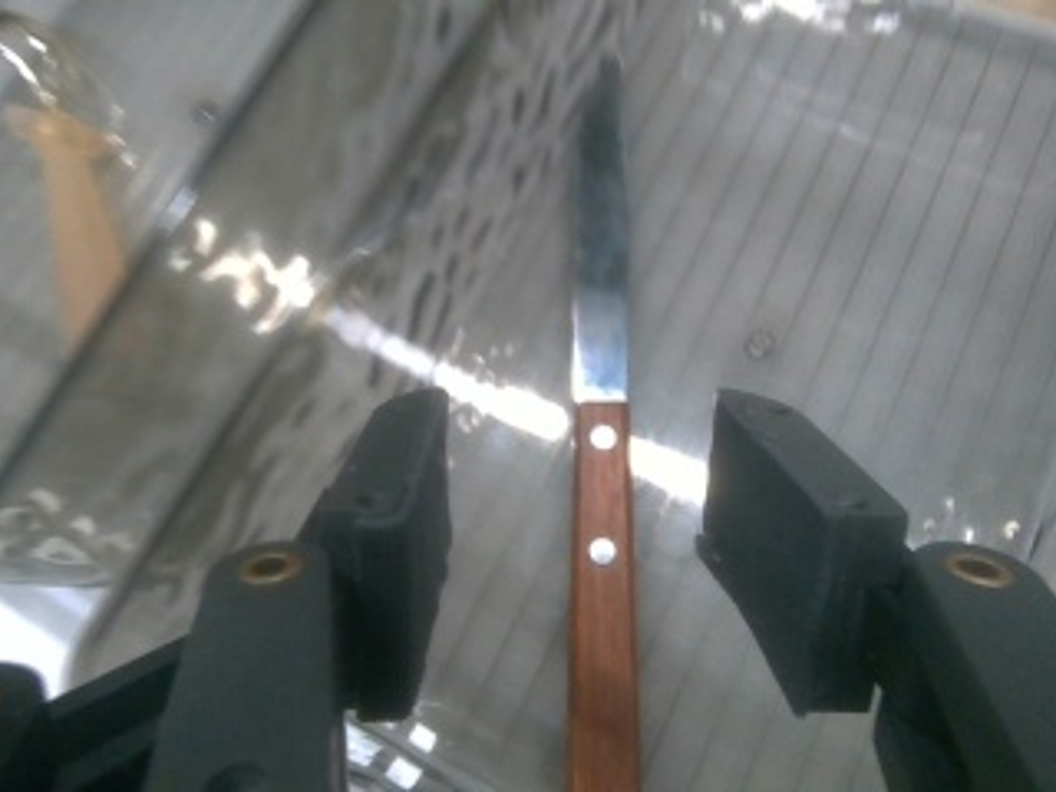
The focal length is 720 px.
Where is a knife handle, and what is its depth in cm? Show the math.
Position in the image: (605, 724)
Edge pixels: (572, 597), (631, 597)
Size in pixels = 631 − 572 = 59 px
Real size ≈ 1.3 cm
Depth = focal length × real size / size in pixels = 720 × 1.3 / 59 = 15.9 cm
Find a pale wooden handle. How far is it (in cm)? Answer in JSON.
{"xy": [70, 143], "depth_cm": 21.0}
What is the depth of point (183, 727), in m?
0.050
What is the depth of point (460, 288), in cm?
18.3
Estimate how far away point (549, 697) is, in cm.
16.9
